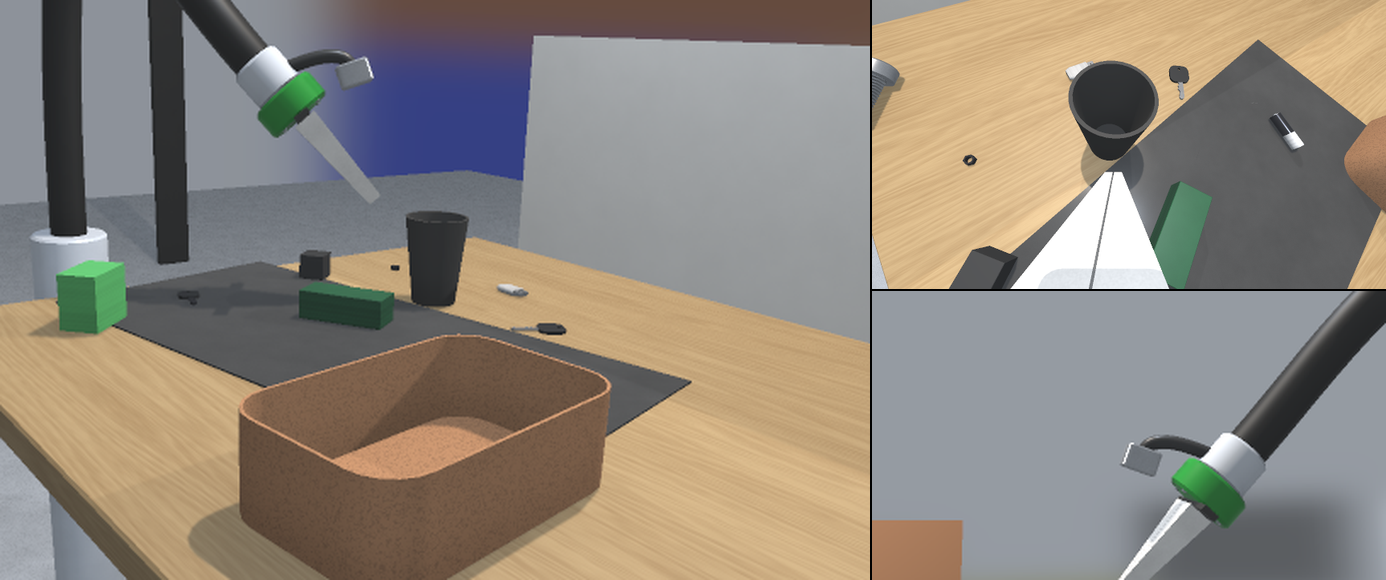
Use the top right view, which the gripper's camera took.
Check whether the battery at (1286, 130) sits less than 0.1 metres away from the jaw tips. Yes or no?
No.
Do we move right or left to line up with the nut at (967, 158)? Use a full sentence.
Aligning the TCP with the nut at (967, 158) requires a shift to the left.
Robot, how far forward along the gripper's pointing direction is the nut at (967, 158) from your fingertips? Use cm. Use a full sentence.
The along-axis distance from the fingertips to the nut at (967, 158) works out to 8.9 centimetres.
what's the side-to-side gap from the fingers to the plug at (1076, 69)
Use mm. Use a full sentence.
Taken left-right from the claw, the plug at (1076, 69) is located 63 millimetres left.
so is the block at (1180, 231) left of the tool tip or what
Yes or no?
No.
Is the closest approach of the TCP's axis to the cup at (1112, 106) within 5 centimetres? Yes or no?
Yes.
